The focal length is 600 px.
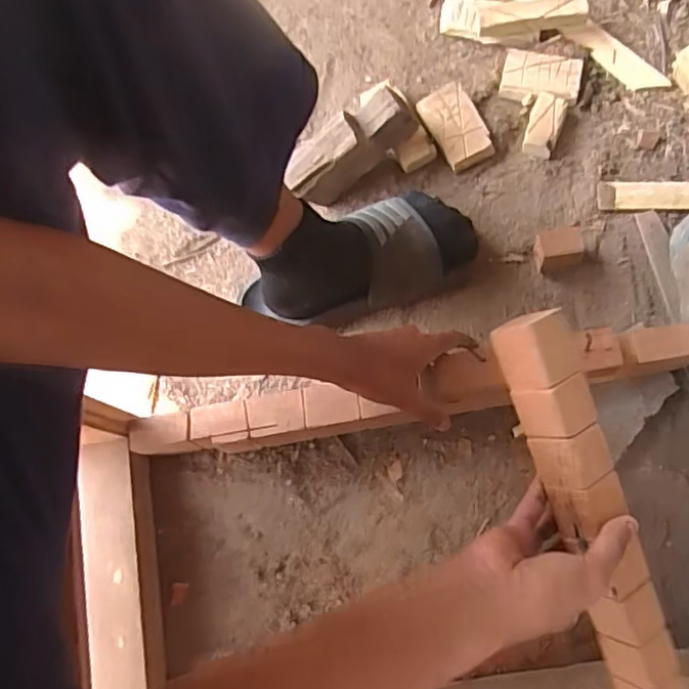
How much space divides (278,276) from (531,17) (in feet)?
1.430

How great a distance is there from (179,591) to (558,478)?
0.422 metres

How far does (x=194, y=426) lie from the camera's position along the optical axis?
2.028 ft

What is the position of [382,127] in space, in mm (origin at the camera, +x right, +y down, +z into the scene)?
(46, -221, 658)

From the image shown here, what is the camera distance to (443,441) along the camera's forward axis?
2.083ft

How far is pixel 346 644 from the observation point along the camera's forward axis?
291mm

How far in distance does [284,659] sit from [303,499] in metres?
0.354

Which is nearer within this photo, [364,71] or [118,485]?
[118,485]

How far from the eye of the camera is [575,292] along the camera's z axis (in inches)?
26.40

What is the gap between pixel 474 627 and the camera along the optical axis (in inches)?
11.32

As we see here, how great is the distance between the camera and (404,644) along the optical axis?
0.939 ft

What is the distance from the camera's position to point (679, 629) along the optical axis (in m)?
0.534

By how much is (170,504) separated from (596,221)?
561mm

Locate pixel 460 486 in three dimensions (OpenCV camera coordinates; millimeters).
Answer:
(128, 156, 628)

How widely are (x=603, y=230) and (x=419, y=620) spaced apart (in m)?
0.538

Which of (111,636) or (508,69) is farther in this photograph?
(508,69)

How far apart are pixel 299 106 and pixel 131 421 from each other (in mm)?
336

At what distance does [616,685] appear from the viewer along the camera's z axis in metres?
0.375

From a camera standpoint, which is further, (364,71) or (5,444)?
(364,71)

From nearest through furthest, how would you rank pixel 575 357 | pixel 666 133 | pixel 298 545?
pixel 575 357 < pixel 298 545 < pixel 666 133

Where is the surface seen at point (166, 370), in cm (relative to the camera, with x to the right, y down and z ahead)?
(-11.1, 2.0, 41.7)

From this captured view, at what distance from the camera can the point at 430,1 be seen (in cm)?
80.5

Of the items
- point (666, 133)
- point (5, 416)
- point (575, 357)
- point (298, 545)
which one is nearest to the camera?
point (5, 416)
